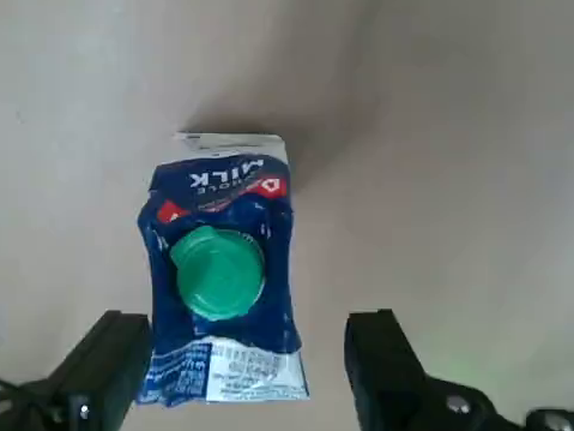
What's the actual width across the green screw cap?
1) 3 cm
2) 7 cm
1) 3 cm
